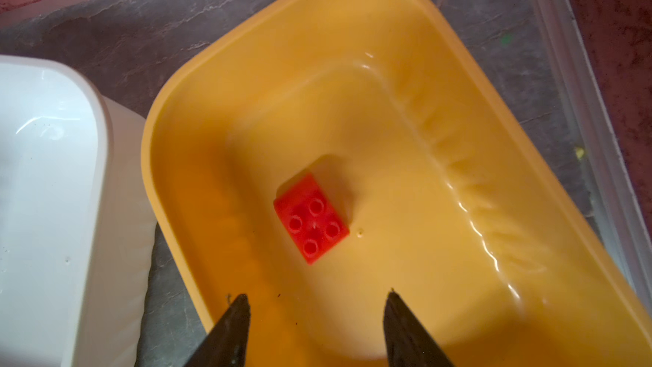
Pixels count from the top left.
Should the gripper move right or left so that it ends up farther from the yellow tub at [343, 88]?
Left.
Horizontal direction for moving the white tub at [58, 223] to the yellow tub at [343, 88]? (left/right)
Right.
On the screen, which way vertically is the yellow tub at [343, 88] from the white tub at [58, 223]? Up or down?
Up.
